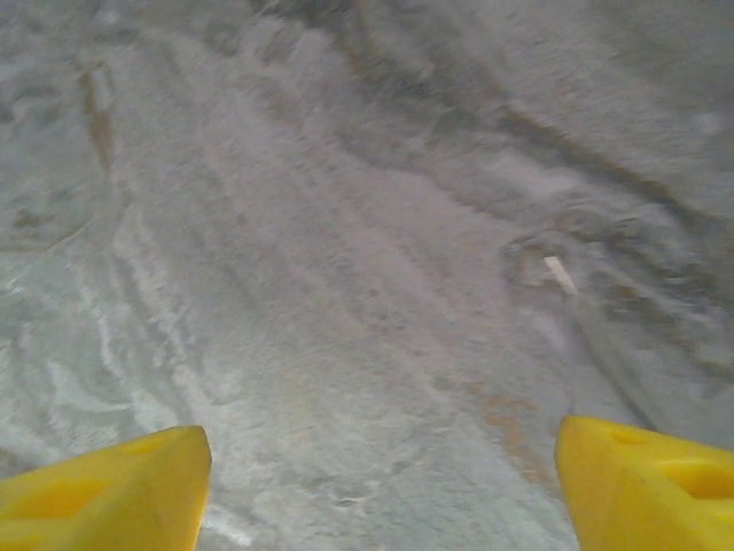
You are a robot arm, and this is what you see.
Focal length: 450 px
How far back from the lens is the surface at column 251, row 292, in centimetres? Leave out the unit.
18.3
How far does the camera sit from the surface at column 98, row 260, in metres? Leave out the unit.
0.184
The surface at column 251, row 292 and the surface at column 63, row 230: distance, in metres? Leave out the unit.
0.083
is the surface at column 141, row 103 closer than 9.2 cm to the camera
no
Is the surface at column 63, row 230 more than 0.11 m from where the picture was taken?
yes
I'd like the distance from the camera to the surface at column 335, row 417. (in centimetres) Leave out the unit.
17.7
